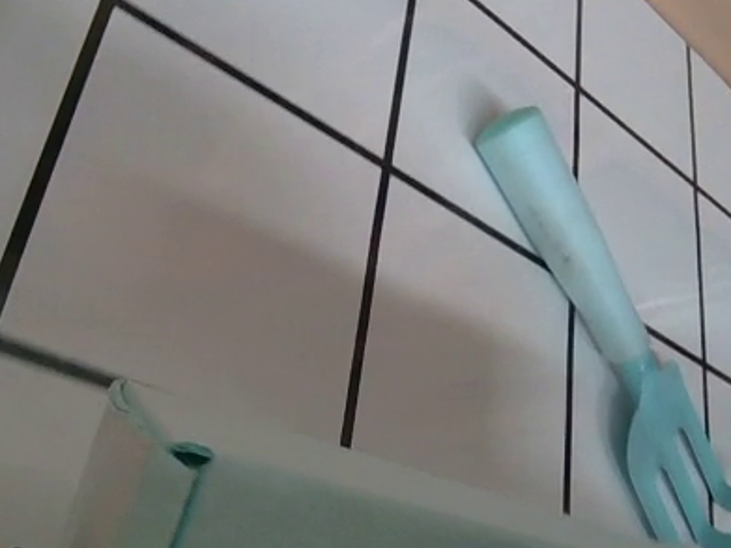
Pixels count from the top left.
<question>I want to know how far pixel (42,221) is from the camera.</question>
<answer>approx. 6.6 inches</answer>
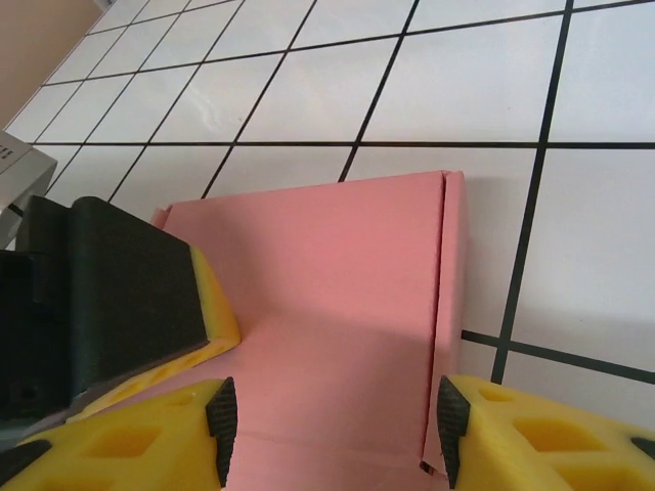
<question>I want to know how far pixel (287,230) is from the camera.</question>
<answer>approx. 6.7 inches</answer>
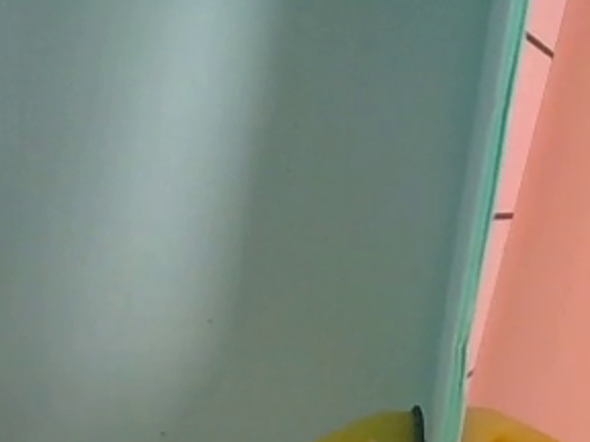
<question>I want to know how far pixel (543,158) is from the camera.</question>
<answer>approx. 19.5 inches</answer>
